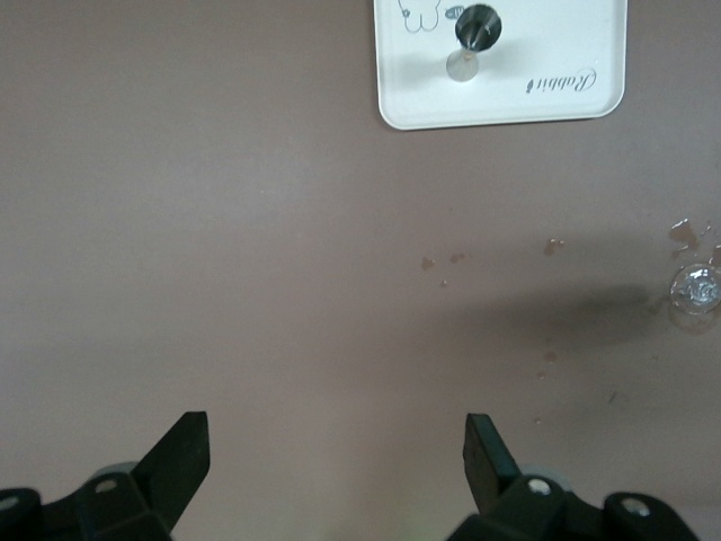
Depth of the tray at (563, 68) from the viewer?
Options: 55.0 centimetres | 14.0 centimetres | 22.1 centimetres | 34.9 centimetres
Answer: 55.0 centimetres
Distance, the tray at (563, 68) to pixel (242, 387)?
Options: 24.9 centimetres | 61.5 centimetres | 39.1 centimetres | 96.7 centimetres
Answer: 61.5 centimetres
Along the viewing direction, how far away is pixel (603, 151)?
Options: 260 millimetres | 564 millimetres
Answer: 564 millimetres
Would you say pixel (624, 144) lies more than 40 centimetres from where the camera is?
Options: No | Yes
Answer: Yes
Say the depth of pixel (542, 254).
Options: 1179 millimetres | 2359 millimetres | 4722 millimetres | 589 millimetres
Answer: 589 millimetres
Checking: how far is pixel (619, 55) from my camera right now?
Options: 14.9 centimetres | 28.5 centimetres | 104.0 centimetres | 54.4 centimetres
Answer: 54.4 centimetres
